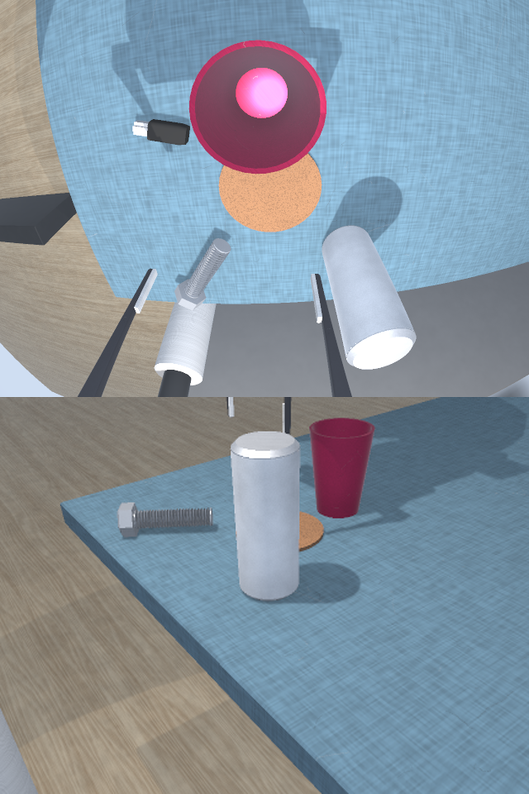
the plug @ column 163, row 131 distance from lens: 20.9 centimeters
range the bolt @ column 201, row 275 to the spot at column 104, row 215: 12.8 centimeters
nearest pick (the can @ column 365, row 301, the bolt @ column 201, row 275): The can
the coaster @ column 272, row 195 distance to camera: 24.6 centimeters
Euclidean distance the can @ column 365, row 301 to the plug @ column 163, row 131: 20.5 centimeters
